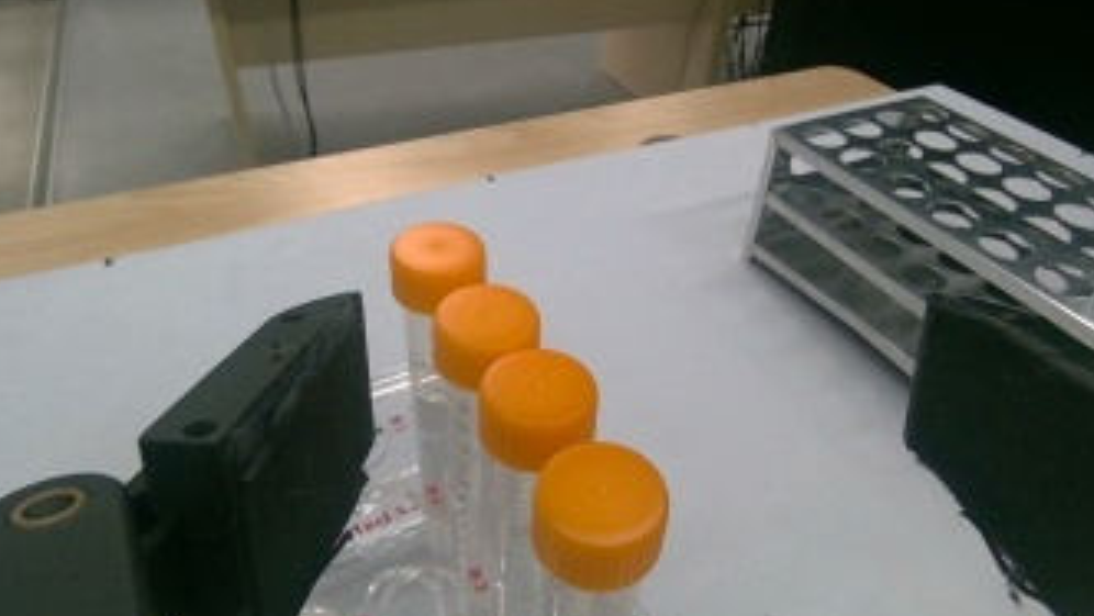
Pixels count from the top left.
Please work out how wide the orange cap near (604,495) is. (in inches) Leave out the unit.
0.8
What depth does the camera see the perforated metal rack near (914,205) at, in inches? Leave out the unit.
11.0
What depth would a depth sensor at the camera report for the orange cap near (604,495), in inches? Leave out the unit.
4.2
